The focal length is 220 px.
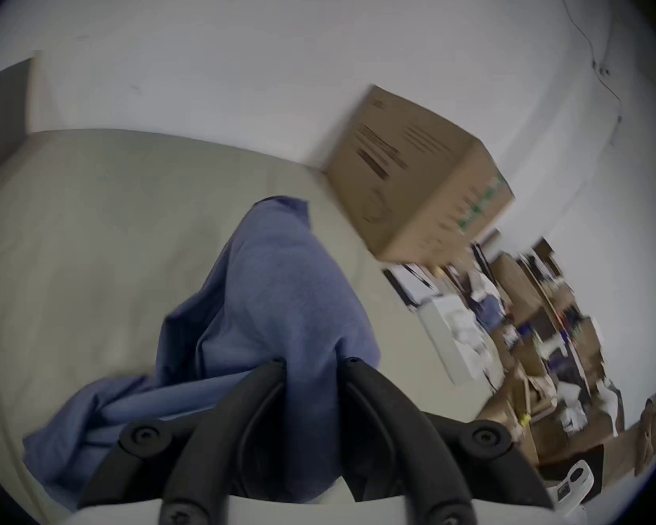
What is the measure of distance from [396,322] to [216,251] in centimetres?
47.6

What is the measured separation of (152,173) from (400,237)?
0.77 meters

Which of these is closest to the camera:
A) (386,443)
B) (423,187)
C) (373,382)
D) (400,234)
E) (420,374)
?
(386,443)

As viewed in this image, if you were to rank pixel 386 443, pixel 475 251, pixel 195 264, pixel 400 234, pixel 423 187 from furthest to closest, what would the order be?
1. pixel 475 251
2. pixel 400 234
3. pixel 423 187
4. pixel 195 264
5. pixel 386 443

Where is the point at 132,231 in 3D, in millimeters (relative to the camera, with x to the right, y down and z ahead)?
(-404, -59, 342)

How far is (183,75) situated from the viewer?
49.0cm

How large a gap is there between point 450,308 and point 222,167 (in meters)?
0.89

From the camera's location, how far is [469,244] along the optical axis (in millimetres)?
899

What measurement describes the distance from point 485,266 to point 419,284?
0.81 metres

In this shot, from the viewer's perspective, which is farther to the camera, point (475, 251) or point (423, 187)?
point (475, 251)

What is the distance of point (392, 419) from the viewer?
5.3 centimetres

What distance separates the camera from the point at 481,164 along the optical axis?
516mm

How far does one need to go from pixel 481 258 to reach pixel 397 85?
111.8 cm

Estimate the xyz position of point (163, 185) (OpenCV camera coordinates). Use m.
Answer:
(-0.439, -0.204, 0.469)

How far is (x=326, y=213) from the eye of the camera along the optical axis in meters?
0.78

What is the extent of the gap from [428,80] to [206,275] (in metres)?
1.24

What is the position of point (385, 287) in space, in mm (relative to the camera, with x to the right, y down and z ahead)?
(174, 77, 656)

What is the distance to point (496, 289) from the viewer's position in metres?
0.85

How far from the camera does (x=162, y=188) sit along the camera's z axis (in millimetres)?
459

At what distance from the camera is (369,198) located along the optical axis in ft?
2.58

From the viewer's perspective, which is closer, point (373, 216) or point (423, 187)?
point (423, 187)

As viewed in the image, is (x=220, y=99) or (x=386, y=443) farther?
(x=220, y=99)

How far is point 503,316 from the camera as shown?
94.2cm
